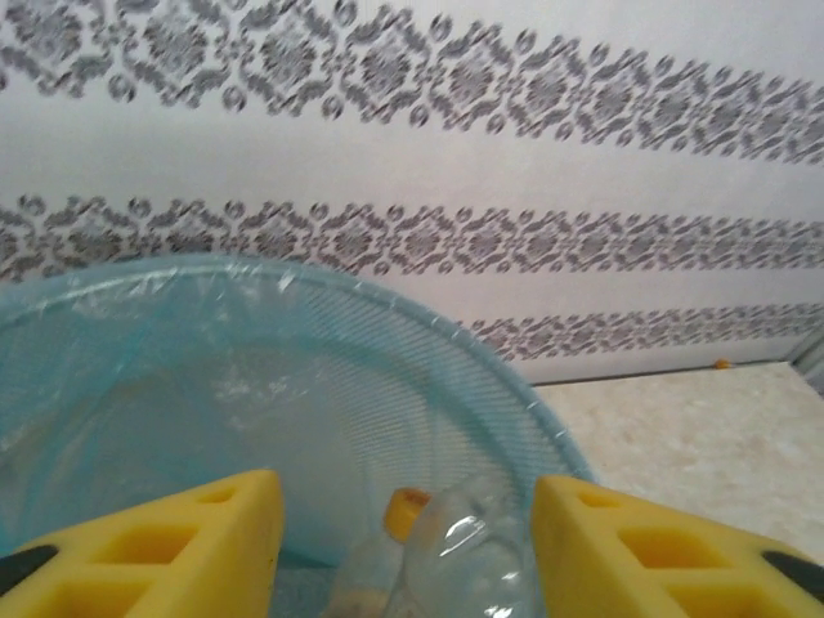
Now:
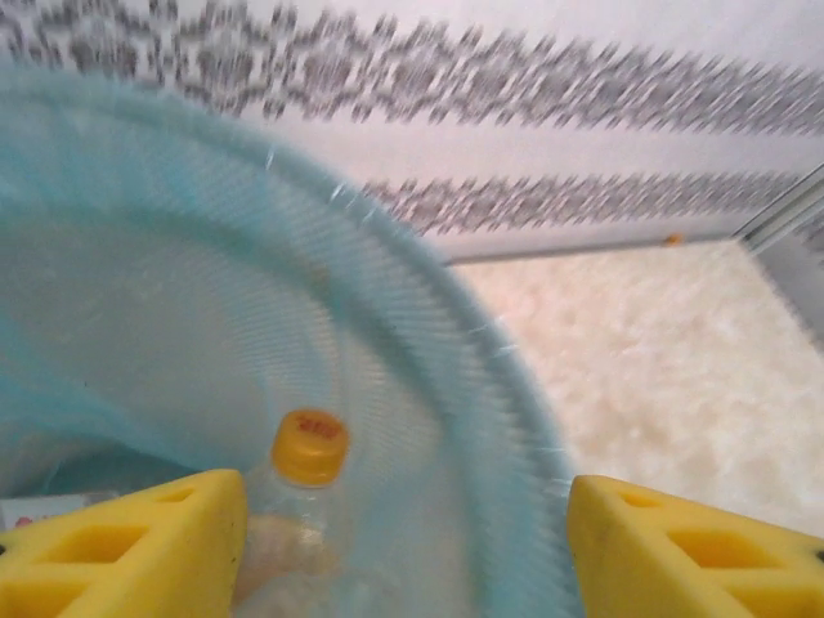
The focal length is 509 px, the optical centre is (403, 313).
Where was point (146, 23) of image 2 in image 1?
[306, 220]
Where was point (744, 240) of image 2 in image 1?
[793, 365]
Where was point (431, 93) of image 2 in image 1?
[499, 251]
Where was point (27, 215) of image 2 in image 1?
[263, 345]
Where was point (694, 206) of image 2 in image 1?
[737, 332]
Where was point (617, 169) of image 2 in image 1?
[654, 306]
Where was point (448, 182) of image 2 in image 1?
[511, 319]
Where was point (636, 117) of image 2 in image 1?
[667, 261]
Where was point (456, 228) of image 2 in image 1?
[520, 355]
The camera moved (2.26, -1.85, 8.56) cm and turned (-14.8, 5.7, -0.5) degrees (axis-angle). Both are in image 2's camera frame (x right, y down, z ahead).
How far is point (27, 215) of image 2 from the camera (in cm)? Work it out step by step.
In image 1: (263, 345)
Lens distortion: small
Without the rotation = (263, 345) rotated by (14.8, -5.7, 0.5) degrees = (204, 209)
Shift in x = 204 - 27 = 177 px
Pixels from centre = 204 - 403 = -199 px
Depth = (focal length × move right - pixels from centre × move ahead) / shift = (509 × 2.26 - (-199) × 8.56) / 177 = (1150.34 - (-1703.44)) / 177 = 2853.78 / 177 = 16.1 cm
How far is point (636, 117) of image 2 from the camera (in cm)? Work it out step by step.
In image 1: (667, 261)
Lens distortion: small
Without the rotation = (667, 261) rotated by (14.8, -5.7, 0.5) degrees = (620, 129)
Shift in x = 620 - 636 = -16 px
Pixels from centre = 620 - 403 = 217 px
Depth = (focal length × move right - pixels from centre × move ahead) / shift = (509 × 2.26 - 217 × 8.56) / (-16) = (1150.34 - 1857.52) / (-16) = -707.18 / (-16) = 44.2 cm
